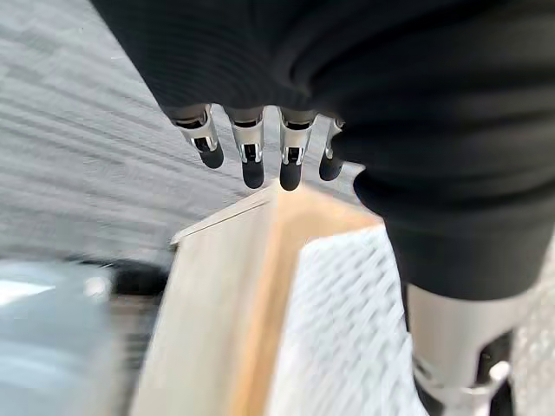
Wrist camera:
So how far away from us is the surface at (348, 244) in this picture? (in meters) 0.220 m
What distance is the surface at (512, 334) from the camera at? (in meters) 0.067 m
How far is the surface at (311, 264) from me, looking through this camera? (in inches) 9.6 in
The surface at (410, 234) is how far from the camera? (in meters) 0.064 m
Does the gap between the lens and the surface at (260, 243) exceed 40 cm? nope
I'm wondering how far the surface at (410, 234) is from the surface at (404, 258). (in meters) 0.009 m
